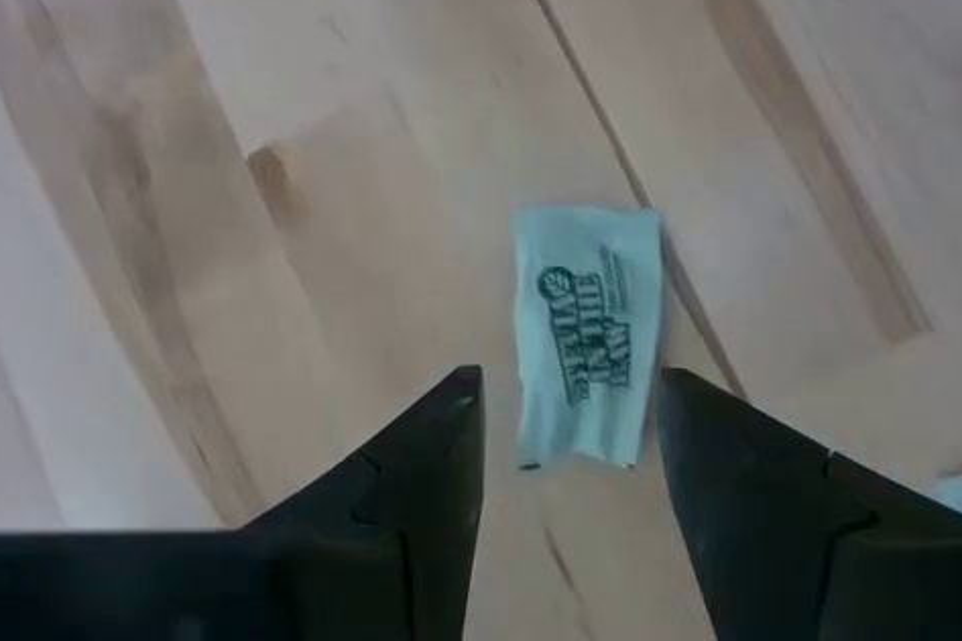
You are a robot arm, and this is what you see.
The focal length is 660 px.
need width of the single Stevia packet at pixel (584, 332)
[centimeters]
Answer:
Approximately 3.3 cm.
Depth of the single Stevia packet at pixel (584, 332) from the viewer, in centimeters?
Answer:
Approximately 15.0 cm.
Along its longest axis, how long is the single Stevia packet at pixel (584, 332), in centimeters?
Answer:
Approximately 5.8 cm.
